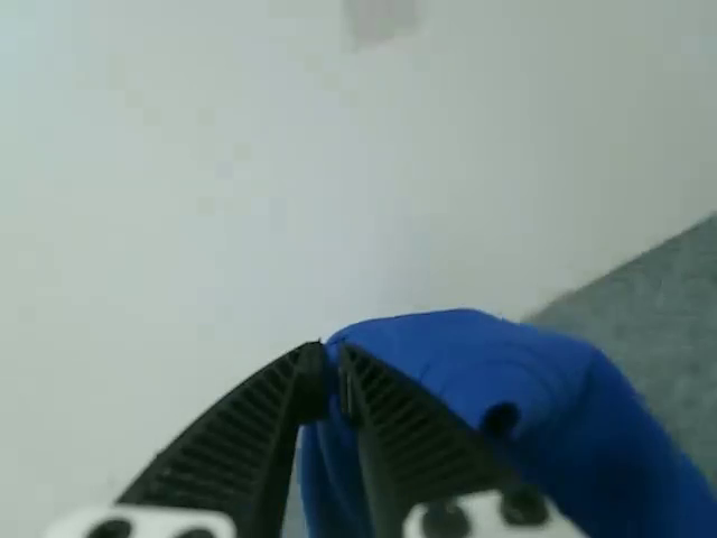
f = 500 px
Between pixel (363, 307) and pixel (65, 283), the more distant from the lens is pixel (363, 307).
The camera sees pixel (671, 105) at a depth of 20.5 inches.
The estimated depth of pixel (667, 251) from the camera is 21.9 inches.
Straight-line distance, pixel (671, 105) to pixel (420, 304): 12.9 inches.
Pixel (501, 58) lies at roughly 18.0 inches from the camera.
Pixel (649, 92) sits 20.0 inches from the camera.
